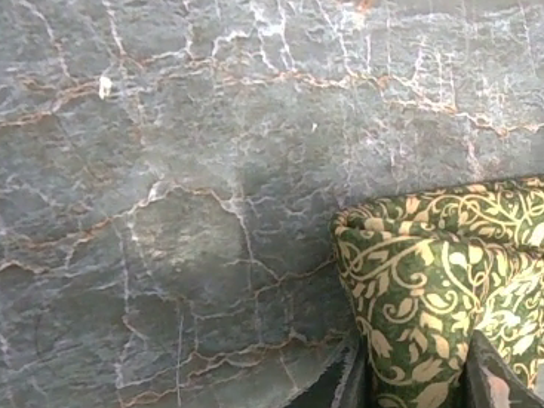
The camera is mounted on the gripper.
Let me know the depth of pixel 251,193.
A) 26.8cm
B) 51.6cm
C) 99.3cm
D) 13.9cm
D
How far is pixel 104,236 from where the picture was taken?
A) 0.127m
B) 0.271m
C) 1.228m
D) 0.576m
A
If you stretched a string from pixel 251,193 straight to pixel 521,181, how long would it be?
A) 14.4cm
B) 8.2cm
B
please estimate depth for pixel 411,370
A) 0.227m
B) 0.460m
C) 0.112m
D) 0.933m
C
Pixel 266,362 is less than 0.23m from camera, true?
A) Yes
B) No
A
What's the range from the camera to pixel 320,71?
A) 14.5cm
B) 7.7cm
A
